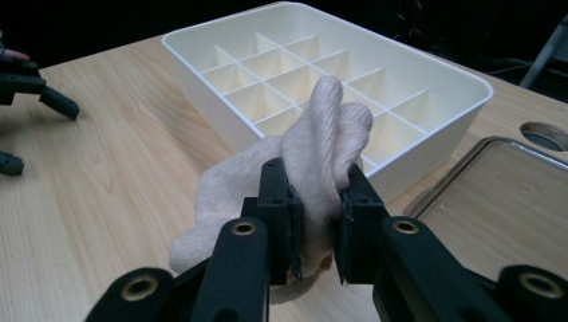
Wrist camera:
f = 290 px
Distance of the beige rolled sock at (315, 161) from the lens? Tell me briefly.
Its depth is about 8.4 centimeters.
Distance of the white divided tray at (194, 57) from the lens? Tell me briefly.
Its depth is about 36.2 centimeters.
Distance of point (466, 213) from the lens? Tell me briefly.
Its depth is about 24.4 centimeters.
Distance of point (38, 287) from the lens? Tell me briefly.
Its depth is about 20.9 centimeters.
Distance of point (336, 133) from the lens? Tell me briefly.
Its depth is about 8.8 centimeters.
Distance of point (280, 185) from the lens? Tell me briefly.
Its depth is about 8.1 centimeters.
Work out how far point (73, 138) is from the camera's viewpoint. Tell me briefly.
Close to 32.6 centimeters.
